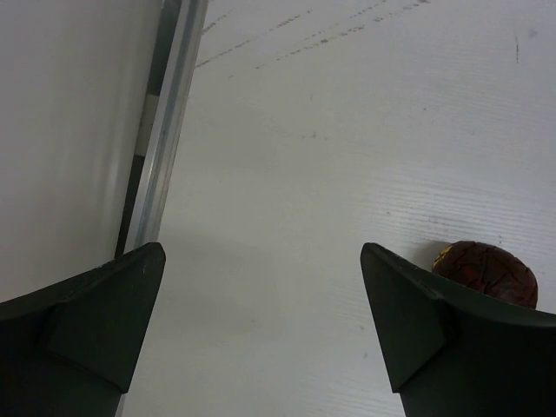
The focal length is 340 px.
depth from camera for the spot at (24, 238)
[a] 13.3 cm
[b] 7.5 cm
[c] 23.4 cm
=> c
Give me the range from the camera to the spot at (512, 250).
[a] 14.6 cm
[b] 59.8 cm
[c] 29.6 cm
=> c
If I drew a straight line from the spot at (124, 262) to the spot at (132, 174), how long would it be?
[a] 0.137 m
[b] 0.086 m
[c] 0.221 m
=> c
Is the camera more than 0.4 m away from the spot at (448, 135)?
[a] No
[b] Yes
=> a
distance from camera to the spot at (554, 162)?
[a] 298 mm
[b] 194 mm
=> a
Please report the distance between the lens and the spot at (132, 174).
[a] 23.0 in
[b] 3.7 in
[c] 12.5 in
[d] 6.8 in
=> c
